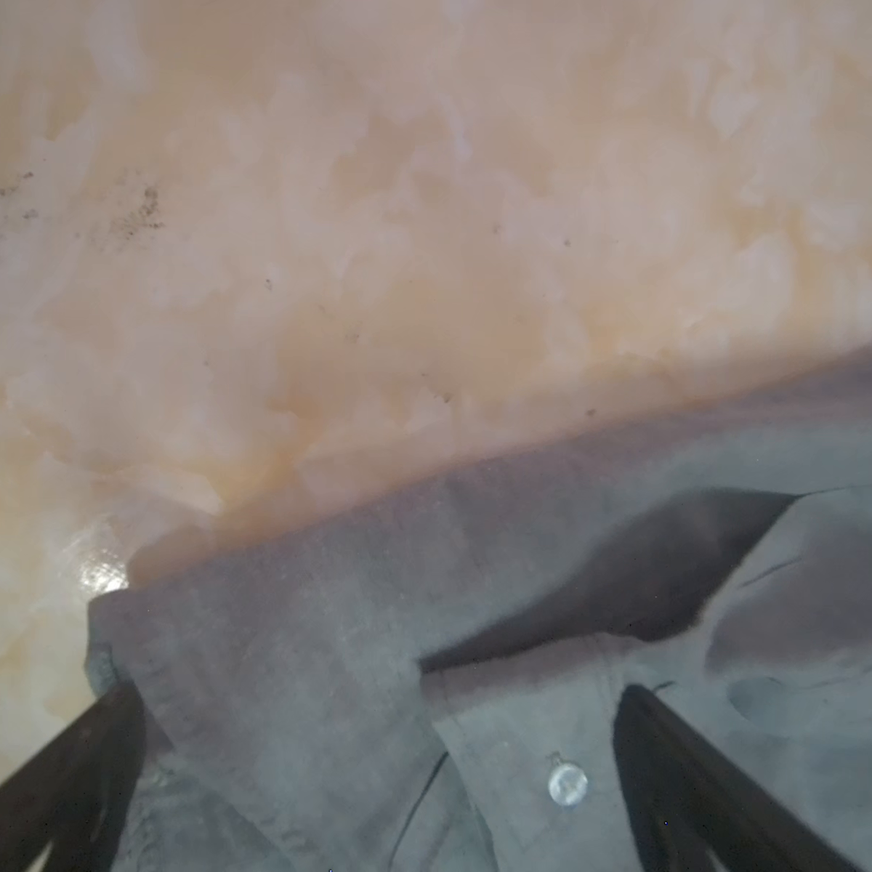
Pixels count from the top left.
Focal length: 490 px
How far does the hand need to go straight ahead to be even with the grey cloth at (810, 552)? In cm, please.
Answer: About 6.1cm.
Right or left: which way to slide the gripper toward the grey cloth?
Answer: Right.
